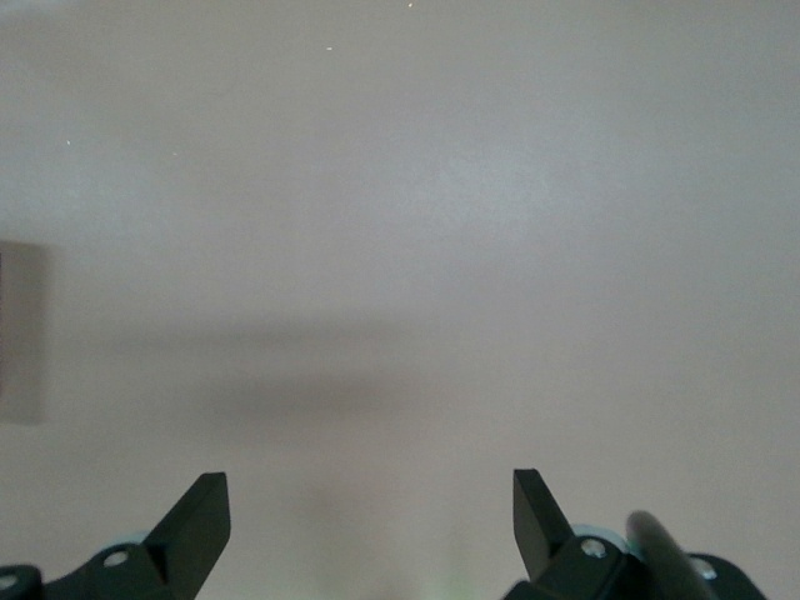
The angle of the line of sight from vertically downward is 7°.
